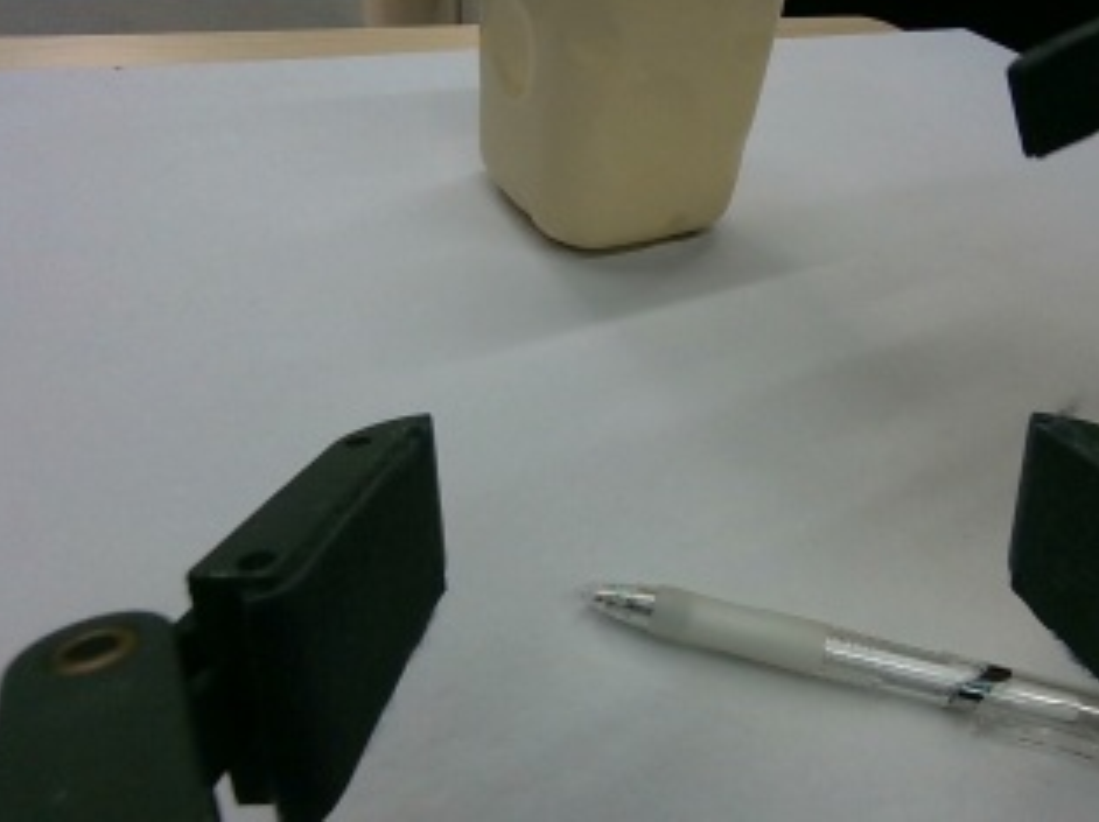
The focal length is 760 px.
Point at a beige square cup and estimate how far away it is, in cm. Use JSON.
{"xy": [624, 61], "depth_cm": 22.7}
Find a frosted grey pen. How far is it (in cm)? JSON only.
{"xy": [1048, 715], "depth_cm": 16.7}
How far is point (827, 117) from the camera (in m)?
0.433
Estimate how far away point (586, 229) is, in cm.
26.5
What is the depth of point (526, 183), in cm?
26.9
